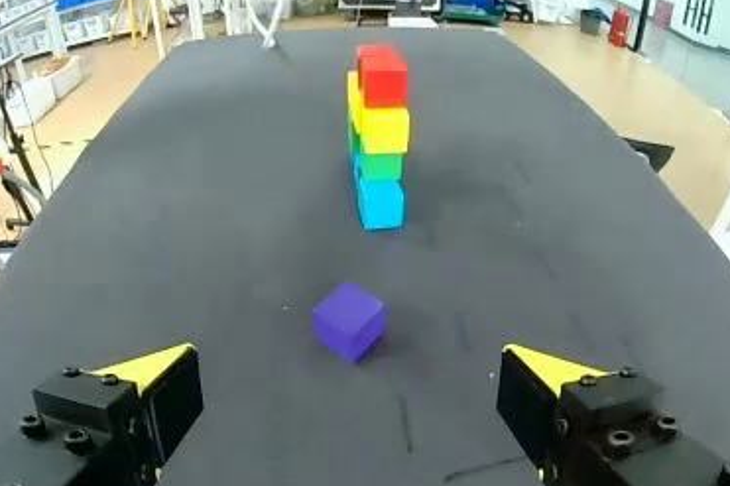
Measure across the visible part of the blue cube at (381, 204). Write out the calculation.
Physical span ≈ 3.9 cm
Edge pixels: (381, 180), (381, 229)
Apparent span = 229 − 180 = 49 px
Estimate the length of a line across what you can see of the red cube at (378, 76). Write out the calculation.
Physical span ≈ 3.5 cm
Edge pixels: (359, 76), (408, 76)
Apparent span = 408 − 359 = 49 px
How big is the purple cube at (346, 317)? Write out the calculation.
Physical span ≈ 3.8 cm
Edge pixels: (326, 297), (372, 343)
Apparent span = √((372 − 326)² + (343 − 297)²) = 65 px
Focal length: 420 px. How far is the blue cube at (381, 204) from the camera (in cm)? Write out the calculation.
Distance from the camera = focal length × physical span ÷ apparent span = 420 × 3.9 ÷ 49 = 33.4 cm
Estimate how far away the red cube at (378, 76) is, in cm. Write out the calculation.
Distance from the camera = focal length × physical span ÷ apparent span = 420 × 3.5 ÷ 49 = 30.0 cm
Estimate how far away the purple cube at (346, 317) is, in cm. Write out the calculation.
Distance from the camera = focal length × physical span ÷ apparent span = 420 × 3.8 ÷ 65 = 24.6 cm
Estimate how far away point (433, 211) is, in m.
0.34
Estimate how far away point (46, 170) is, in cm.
178.5
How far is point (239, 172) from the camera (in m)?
0.39
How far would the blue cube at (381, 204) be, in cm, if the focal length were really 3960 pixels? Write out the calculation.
Distance from the camera = focal length × physical span ÷ apparent span = 3960 × 3.9 ÷ 49 = 315.2 cm
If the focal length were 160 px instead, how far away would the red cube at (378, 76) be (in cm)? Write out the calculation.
Distance from the camera = focal length × physical span ÷ apparent span = 160 × 3.5 ÷ 49 = 11.4 cm
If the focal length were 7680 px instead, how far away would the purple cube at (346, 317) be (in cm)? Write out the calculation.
Distance from the camera = focal length × physical span ÷ apparent span = 7680 × 3.8 ÷ 65 = 449.0 cm
